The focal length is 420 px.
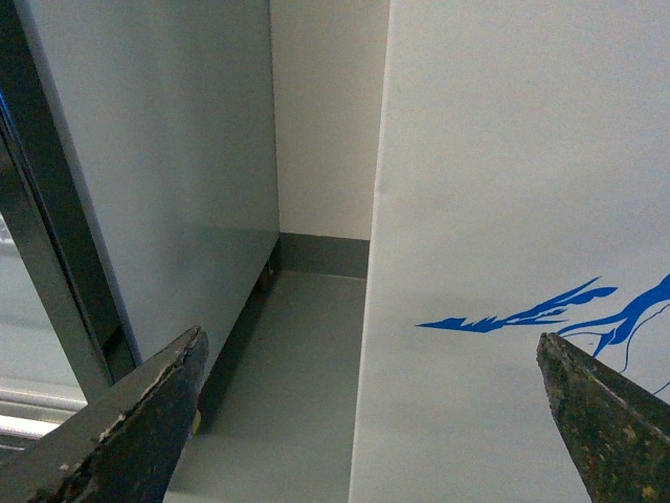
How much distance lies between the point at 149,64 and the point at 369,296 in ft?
1.027

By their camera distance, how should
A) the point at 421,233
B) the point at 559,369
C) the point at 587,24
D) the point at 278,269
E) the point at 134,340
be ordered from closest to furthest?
the point at 559,369 → the point at 587,24 → the point at 421,233 → the point at 134,340 → the point at 278,269

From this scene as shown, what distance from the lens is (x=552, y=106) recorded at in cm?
19.8

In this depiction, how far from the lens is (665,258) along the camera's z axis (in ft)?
0.760

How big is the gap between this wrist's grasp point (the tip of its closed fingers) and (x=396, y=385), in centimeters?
23.4

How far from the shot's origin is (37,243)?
31.3 cm

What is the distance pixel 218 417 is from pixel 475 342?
0.527m

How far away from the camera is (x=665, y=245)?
0.228 m

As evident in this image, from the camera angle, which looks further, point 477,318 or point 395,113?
point 477,318

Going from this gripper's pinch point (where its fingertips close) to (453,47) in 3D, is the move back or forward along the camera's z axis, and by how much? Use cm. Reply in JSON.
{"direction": "forward", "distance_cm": 8.9}

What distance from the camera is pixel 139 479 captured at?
7.3cm

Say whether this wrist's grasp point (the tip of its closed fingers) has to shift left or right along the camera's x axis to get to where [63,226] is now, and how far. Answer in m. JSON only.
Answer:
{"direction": "left", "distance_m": 0.217}

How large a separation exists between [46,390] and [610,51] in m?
0.613

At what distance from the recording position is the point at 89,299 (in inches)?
13.99

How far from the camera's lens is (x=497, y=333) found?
0.279m

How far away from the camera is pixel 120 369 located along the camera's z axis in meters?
0.409

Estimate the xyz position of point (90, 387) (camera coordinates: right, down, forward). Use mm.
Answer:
(-238, 126, 404)

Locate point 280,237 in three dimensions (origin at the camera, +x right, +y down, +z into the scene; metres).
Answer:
(-0.129, -0.048, 0.994)

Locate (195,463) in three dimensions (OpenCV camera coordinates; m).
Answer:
(-0.205, 0.303, 0.612)

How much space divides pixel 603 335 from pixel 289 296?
2.437 ft

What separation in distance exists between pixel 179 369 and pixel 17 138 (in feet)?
0.911

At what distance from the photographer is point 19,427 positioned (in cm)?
46.5

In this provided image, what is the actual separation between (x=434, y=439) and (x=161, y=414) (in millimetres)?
321

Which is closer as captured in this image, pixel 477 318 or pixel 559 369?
pixel 559 369

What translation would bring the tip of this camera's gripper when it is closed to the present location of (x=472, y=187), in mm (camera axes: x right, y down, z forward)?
(66, -59, 123)

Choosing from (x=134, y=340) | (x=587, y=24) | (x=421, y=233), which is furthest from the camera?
(x=134, y=340)
